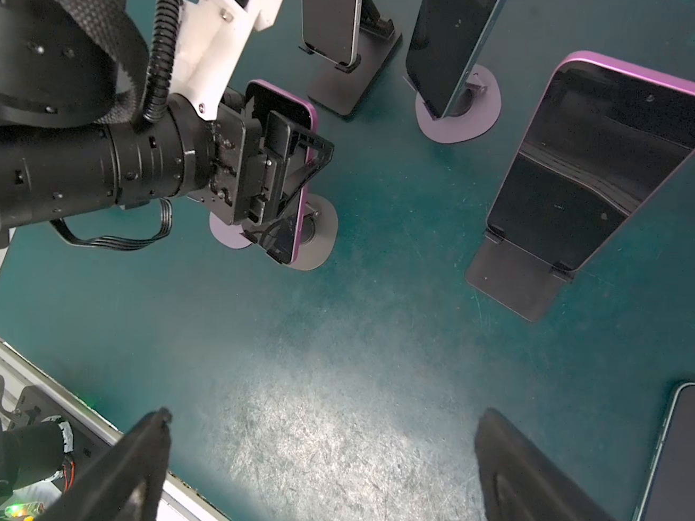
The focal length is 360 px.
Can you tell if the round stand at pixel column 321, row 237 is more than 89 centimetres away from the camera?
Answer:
No.
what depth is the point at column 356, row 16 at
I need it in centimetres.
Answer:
Roughly 31.4 centimetres.
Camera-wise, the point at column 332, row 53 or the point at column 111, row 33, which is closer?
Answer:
The point at column 111, row 33.
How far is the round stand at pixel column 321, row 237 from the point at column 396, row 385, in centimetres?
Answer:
Roughly 16.0 centimetres.
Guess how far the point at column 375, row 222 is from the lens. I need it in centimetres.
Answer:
Roughly 38.3 centimetres.
